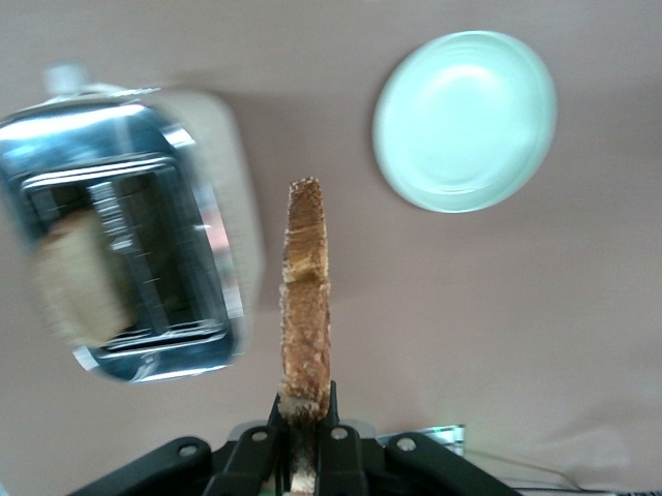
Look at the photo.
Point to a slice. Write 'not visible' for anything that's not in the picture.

<307, 300>

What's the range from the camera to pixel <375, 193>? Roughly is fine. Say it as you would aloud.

Five hundred one millimetres.

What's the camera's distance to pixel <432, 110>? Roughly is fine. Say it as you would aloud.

Four hundred fifty-seven millimetres.

